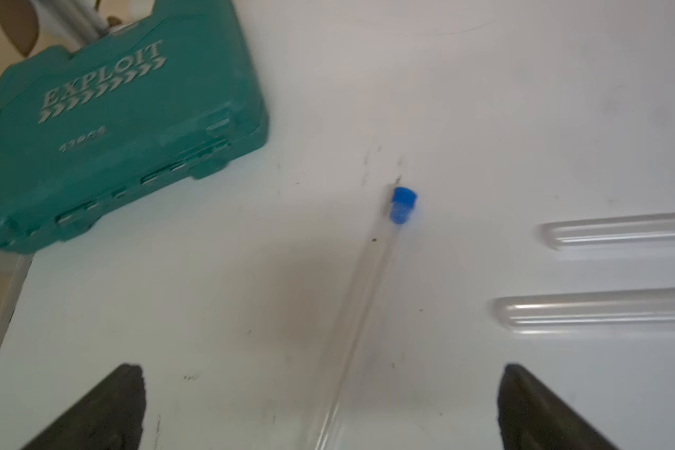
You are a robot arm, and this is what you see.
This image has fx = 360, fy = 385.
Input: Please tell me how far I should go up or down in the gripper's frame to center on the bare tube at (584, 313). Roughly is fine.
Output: 0.06 m down
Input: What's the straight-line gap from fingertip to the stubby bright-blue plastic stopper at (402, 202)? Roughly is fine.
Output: 0.15 m
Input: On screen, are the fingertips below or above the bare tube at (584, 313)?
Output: below
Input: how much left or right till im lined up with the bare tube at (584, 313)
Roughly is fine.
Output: 0.14 m to the right
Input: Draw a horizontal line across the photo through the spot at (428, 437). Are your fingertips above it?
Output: yes
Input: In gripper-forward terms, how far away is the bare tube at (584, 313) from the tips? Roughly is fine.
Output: 0.08 m
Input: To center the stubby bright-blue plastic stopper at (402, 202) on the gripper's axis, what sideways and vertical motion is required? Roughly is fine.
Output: 0.05 m to the right and 0.03 m down
